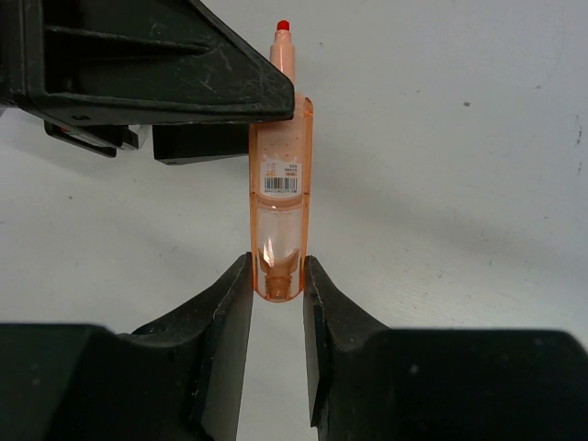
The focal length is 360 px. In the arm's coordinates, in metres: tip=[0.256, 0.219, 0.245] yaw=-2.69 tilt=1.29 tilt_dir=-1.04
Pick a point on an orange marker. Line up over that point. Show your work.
Orange marker: pixel (280, 146)
Where the gripper would land: (279, 265)
Offset right in the picture: about 0.008 m
Offset up in the picture: about 0.042 m
Picture right, in the arm's axes = (cos(yaw), sin(yaw)) = (cos(-2.69), sin(-2.69)) = (-0.900, -0.436)
Picture up, in the arm's axes = (-sin(yaw), cos(yaw)) = (0.436, -0.900)
Move = offset right * picture right + offset up * picture up = 0.008 * (-0.900, -0.436) + 0.042 * (0.436, -0.900) = (0.011, -0.041) m
New position = tip + move = (0.256, 0.219) + (0.011, -0.041) = (0.267, 0.178) m
Distance to move = sqrt(0.011^2 + (-0.041)^2) = 0.042 m
Already lined up (within 0.02 m)? 0.042 >= 0.02, so no
